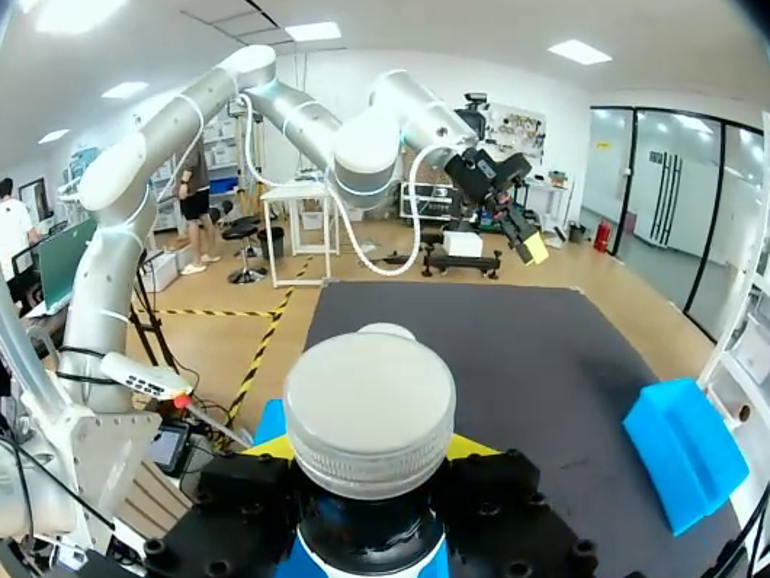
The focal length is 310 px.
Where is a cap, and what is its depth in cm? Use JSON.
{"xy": [369, 395], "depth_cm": 7.3}
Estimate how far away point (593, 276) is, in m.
2.77
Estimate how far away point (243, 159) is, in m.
3.29
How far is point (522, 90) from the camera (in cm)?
315.1
